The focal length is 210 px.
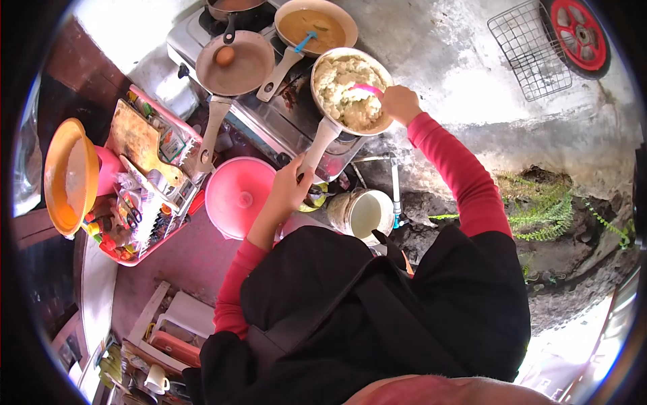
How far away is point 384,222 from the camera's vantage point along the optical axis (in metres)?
1.199

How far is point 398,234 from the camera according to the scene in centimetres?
134.9

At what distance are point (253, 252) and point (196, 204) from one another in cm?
100.3

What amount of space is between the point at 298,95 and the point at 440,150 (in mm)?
388

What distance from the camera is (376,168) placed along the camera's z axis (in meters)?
1.258

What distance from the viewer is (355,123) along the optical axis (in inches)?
19.87

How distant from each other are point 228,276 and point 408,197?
43.83 inches

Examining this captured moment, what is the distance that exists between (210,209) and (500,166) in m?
1.182

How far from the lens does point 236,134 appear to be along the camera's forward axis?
112.6 centimetres

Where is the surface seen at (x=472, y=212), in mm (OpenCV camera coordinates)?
(209, 24, 259)

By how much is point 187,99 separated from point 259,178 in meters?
0.685

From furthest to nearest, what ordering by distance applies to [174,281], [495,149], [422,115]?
[174,281] > [495,149] > [422,115]

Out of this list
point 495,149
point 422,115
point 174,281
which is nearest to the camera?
point 422,115

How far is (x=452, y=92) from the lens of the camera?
57.3cm

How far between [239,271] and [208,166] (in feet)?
0.701

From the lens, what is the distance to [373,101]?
1.615ft

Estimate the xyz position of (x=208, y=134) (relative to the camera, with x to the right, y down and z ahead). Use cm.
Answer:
(-25.7, -12.7, 36.2)

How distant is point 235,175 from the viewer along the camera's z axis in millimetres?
761

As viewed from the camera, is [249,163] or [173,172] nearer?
[173,172]

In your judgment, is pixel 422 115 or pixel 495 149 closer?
pixel 422 115

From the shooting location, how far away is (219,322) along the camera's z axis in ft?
0.828

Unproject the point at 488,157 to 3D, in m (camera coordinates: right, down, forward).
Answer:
(0.636, -0.154, 0.659)
